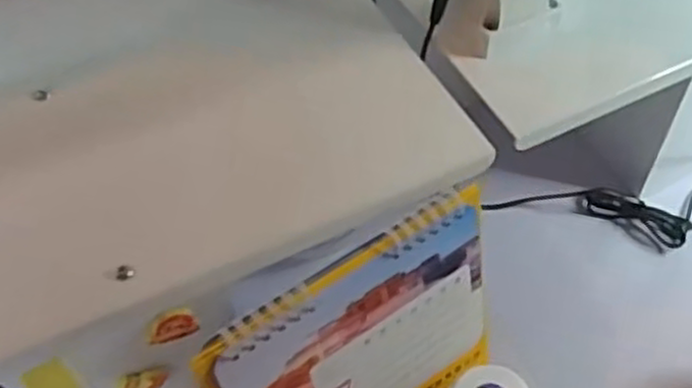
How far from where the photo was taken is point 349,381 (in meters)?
0.420

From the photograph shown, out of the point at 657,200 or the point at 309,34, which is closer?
the point at 309,34

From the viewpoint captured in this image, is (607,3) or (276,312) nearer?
(276,312)

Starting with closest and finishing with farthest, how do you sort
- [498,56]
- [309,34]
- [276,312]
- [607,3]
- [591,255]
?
[276,312] < [498,56] < [309,34] < [591,255] < [607,3]

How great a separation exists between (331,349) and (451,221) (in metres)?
0.091

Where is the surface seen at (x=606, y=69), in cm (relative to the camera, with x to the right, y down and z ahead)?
(25.4, -12.1, 73.6)

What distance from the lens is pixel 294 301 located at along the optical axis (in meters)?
0.370

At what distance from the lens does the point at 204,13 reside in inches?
19.48

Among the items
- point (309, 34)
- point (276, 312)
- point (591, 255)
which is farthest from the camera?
point (591, 255)

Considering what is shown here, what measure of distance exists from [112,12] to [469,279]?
0.259 m

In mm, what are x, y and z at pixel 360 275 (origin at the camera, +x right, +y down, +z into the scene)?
(8, 41, 384)

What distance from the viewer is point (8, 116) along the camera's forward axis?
1.502ft

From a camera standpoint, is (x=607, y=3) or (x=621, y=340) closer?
(x=621, y=340)

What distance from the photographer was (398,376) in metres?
0.450

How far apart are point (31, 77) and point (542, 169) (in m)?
0.361

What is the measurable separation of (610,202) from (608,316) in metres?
0.094

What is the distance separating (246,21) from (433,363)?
0.244 metres

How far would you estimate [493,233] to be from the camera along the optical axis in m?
0.585

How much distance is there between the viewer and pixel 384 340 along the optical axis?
41.8 cm

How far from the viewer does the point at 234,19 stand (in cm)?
50.4

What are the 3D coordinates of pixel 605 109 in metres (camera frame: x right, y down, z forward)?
(0.160, -0.052, 0.463)

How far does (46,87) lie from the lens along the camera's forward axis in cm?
46.8

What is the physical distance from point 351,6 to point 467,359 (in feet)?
0.811
